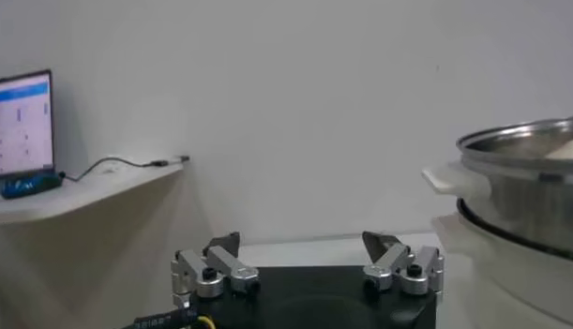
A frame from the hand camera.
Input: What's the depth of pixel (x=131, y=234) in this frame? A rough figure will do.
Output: Its depth is about 29 in.
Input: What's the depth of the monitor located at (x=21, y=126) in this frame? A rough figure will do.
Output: Its depth is about 28 in.
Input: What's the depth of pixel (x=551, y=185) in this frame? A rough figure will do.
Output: Its depth is about 9 in.
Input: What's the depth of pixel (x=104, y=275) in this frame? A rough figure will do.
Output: Its depth is about 30 in.
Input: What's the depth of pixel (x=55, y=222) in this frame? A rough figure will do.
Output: Its depth is about 30 in.
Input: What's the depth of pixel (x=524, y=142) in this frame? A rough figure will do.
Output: Its depth is about 15 in.
